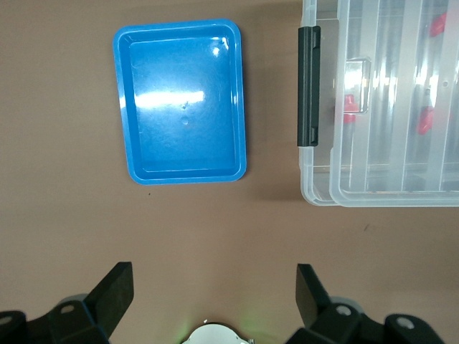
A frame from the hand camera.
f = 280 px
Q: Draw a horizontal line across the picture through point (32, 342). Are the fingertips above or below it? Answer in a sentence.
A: The fingertips appear above point (32, 342) in the picture.
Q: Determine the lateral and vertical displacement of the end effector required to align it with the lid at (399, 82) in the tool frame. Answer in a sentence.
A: Shift 27.9 centimetres to the right and 18.7 centimetres up.
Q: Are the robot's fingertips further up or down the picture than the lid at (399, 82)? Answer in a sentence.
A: In the picture, the robot's fingertips appear further down.
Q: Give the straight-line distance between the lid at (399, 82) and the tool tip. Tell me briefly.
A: Around 44.9 centimetres to the lid at (399, 82).
